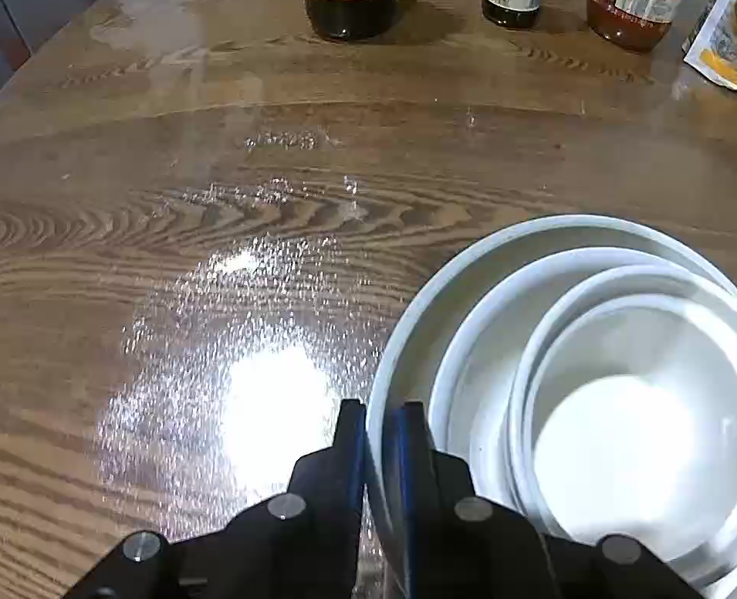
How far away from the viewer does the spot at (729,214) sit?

approx. 22 cm

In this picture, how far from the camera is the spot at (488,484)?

approx. 11 cm

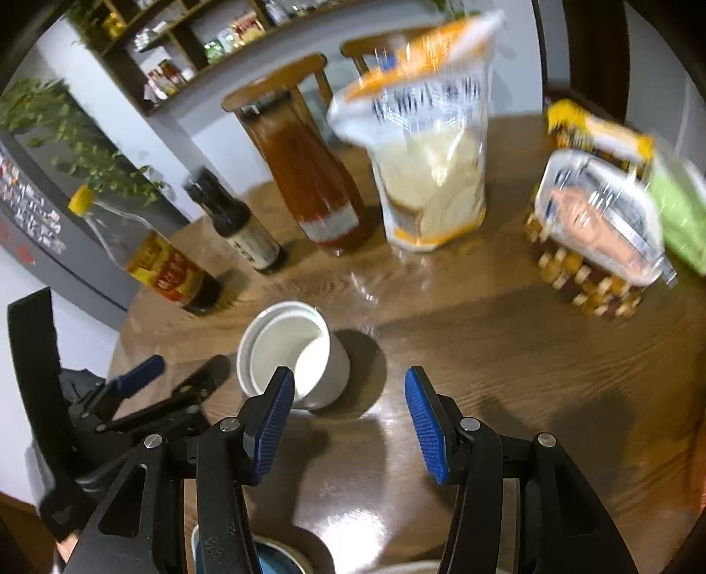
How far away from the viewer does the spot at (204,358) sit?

approx. 31 cm

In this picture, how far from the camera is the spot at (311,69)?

approx. 69 cm

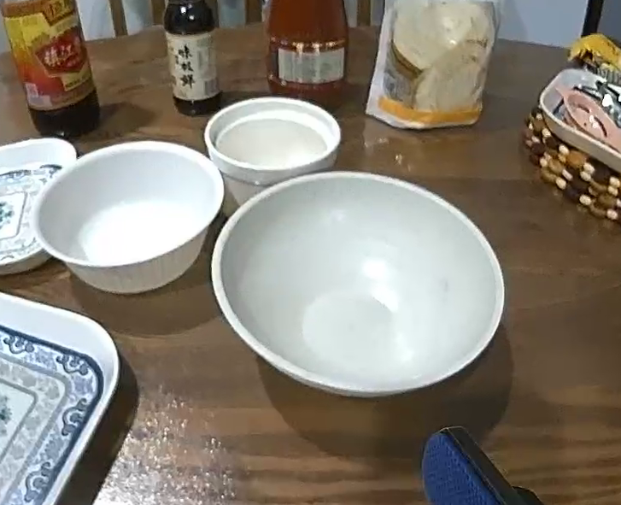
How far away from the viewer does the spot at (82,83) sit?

approx. 40 cm

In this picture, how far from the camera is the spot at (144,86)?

approx. 50 cm

